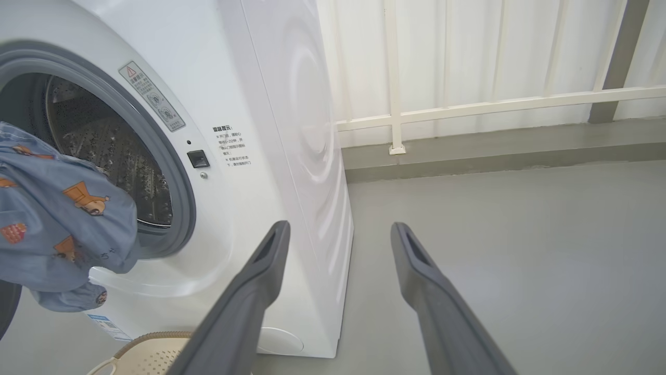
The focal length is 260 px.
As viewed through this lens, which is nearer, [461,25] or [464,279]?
[464,279]

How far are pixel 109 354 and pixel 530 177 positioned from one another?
1.33 m

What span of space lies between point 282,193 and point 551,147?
1.07 meters

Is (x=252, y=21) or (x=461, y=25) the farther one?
(x=461, y=25)

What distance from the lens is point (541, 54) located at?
33.79 inches

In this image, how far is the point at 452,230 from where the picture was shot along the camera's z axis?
0.74m

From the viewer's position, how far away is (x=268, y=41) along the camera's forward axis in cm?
27.7

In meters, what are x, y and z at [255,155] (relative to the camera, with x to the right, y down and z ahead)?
(-0.079, -0.033, 0.262)

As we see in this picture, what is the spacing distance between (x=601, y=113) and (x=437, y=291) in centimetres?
141.6

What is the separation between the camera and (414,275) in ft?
0.26

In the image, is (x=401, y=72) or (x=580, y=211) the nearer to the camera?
(x=580, y=211)

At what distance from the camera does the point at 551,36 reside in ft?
2.71

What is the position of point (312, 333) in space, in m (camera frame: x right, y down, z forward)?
(-0.032, 0.239, 0.422)

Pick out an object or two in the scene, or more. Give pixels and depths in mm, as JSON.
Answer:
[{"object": "white railing", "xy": [468, 103], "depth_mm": 988}]

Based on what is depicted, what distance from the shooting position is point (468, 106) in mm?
946

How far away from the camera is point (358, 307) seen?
57.8cm

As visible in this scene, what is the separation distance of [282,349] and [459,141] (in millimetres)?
1018

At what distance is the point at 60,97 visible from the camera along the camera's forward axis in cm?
38.1
